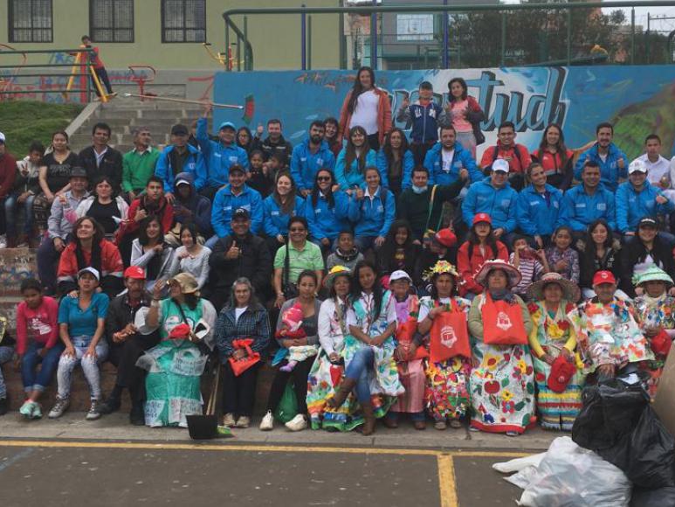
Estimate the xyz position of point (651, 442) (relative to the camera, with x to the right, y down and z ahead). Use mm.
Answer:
(2118, 1275, 5487)

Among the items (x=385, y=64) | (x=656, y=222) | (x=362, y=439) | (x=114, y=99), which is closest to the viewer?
(x=362, y=439)

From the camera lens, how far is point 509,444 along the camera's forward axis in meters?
7.38

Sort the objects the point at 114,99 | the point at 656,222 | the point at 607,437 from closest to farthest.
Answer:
the point at 607,437, the point at 656,222, the point at 114,99

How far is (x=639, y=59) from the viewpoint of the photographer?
48.5 ft

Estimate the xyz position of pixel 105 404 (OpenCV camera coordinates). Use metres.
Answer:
(-2.34, 1.52, 8.52)

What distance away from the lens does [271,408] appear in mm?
8157

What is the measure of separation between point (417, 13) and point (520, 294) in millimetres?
8285

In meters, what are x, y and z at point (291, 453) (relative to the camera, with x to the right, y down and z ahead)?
(-0.39, 1.71, 7.12)

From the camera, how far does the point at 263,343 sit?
8397 millimetres

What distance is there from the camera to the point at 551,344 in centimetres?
810

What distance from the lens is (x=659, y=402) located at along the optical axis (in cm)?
601

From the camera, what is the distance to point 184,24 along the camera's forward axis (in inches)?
938

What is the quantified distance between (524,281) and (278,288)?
8.93 feet

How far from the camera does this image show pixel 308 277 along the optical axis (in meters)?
8.52

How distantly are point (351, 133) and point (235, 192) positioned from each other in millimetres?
1740

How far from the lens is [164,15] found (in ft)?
78.5

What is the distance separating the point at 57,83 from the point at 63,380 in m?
16.1

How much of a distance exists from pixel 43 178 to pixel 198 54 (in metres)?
13.0

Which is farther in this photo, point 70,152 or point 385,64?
point 385,64

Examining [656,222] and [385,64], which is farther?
[385,64]

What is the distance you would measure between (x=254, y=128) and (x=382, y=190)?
590cm

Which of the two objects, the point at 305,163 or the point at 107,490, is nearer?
the point at 107,490
